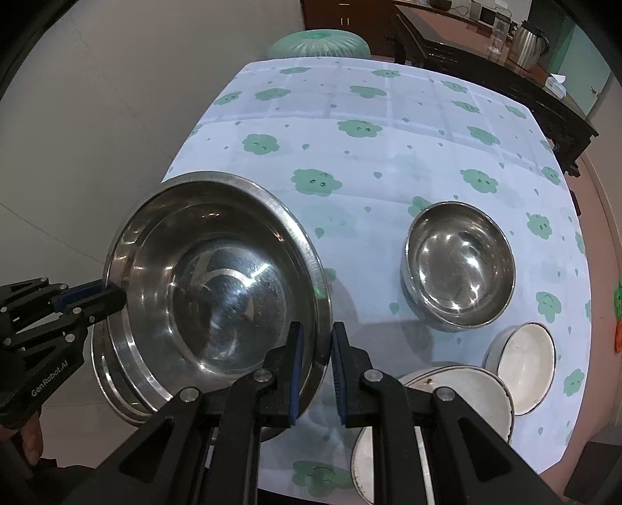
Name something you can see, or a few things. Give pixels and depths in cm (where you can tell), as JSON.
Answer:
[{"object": "smaller steel bowl", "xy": [458, 264], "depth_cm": 22.0}, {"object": "green stool", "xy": [319, 43]}, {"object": "dark wooden table", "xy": [486, 58]}, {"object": "held bowl", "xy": [217, 287], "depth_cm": 18.2}]

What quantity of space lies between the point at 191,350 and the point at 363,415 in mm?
165

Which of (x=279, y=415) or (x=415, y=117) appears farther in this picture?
(x=415, y=117)

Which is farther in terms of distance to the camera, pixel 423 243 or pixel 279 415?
pixel 423 243

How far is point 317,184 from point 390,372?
0.792ft

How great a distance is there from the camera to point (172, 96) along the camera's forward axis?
524mm

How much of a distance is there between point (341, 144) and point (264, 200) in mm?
252

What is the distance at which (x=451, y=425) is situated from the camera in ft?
0.165

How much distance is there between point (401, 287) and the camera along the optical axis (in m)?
0.249

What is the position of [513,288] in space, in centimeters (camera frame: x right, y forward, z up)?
(19.9, 17.5, -2.1)

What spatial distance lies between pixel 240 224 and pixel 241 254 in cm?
2.7

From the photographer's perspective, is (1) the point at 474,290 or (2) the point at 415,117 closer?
(1) the point at 474,290

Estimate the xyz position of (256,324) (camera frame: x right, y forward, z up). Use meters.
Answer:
(-0.044, 0.175, -0.043)

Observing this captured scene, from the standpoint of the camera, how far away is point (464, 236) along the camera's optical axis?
215 millimetres

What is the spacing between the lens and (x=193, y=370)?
167 mm

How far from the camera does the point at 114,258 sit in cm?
13.8

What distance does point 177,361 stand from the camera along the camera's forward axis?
0.166 meters

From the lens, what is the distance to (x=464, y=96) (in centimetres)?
34.4
